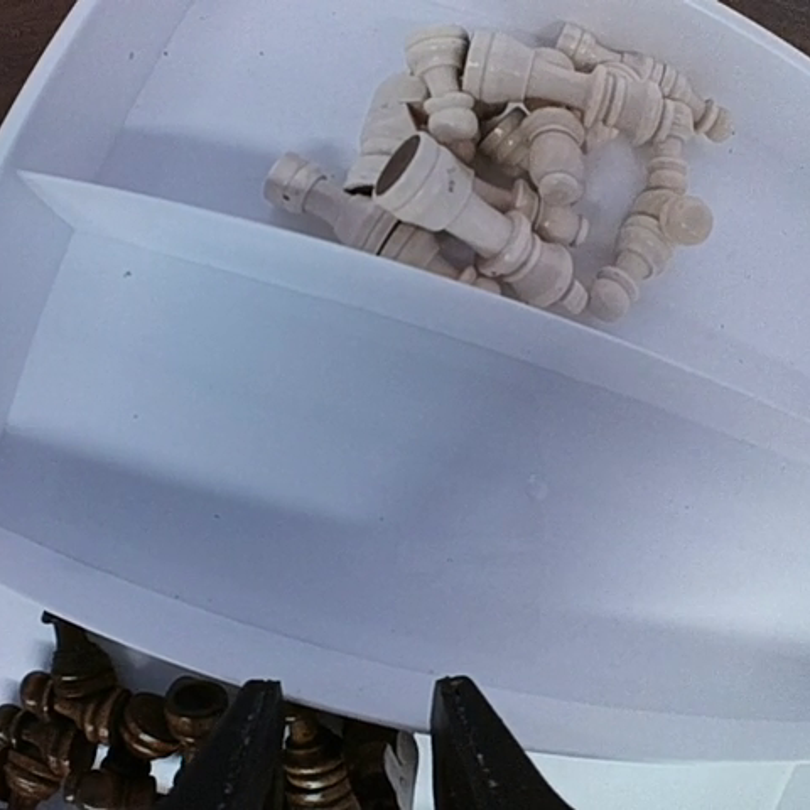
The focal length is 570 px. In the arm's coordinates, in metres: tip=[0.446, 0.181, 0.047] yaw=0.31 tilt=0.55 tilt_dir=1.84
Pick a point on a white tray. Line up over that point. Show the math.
White tray: at (203, 431)
Going straight down, the gripper lands at: (357, 695)
Error right in the image: about -0.034 m
Error up in the image: about 0.053 m
Image right, in the arm's axes = (cos(yaw), sin(yaw)) = (cos(0.31), sin(0.31)) = (0.952, 0.305)
Image up, in the arm's axes = (-sin(yaw), cos(yaw)) = (-0.305, 0.952)
Move = error right * image right + error up * image up = -0.034 * (0.952, 0.305) + 0.053 * (-0.305, 0.952) = (-0.049, 0.040) m
Goal = tip + move = (0.446, 0.181) + (-0.049, 0.040) = (0.397, 0.221) m
Length of the move = sqrt((-0.049)^2 + 0.040^2) = 0.063 m
Lined up already (within 0.02 m)? 0.063 >= 0.02, so no
